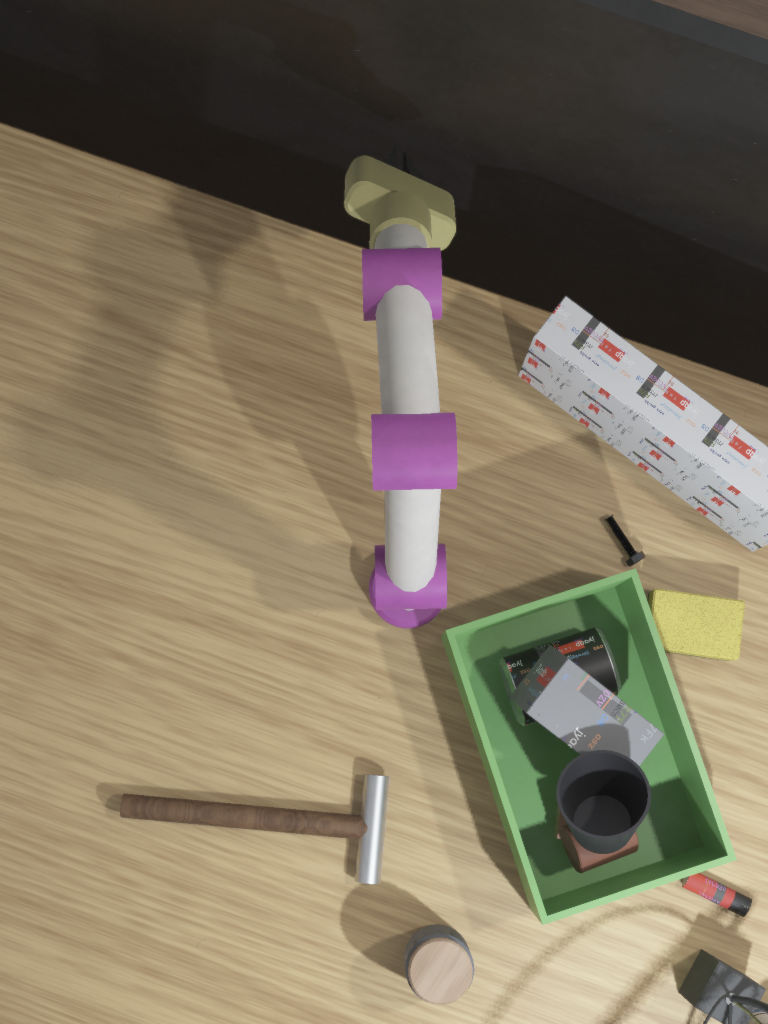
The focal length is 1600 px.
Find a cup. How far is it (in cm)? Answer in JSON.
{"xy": [603, 799], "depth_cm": 159.9}
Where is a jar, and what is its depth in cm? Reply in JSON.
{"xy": [438, 964], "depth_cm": 156.7}
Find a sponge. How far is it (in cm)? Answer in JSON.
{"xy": [698, 623], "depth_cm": 167.4}
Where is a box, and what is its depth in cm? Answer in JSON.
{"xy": [583, 709], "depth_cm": 156.5}
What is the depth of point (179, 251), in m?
1.765
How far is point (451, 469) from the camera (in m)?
1.286
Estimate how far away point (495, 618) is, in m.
1.593
